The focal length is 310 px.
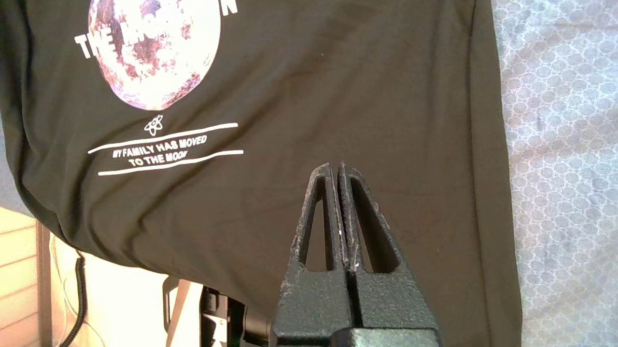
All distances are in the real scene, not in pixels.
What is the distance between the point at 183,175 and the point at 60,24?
0.612 ft

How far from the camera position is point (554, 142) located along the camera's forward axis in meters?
0.182

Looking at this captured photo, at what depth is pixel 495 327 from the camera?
0.666 feet

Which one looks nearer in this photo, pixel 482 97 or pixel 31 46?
pixel 482 97

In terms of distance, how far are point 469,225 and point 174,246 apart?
247mm

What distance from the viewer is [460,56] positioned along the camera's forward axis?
188mm

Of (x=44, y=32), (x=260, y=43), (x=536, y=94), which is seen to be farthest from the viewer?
(x=44, y=32)

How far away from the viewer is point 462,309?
209 millimetres

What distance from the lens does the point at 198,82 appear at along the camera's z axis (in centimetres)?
24.7

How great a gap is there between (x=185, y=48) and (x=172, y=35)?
1.7 cm

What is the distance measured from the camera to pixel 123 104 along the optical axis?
275 mm

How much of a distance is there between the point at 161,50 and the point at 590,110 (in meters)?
0.301

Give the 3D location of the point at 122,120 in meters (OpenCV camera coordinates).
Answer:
(-0.169, -0.048, 0.277)

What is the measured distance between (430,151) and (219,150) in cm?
15.9

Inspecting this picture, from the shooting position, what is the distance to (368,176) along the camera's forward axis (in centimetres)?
21.6

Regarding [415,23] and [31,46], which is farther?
[31,46]

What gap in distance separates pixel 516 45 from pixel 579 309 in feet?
0.551

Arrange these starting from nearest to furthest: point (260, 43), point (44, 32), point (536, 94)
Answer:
point (536, 94)
point (260, 43)
point (44, 32)

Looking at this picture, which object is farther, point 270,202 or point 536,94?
point 270,202

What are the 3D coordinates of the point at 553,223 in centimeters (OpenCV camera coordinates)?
(14.8, 3.1, 18.7)

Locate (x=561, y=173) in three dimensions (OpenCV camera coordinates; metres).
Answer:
(0.150, 0.000, 0.183)

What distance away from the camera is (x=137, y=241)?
305 mm

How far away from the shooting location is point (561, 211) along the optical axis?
0.185m
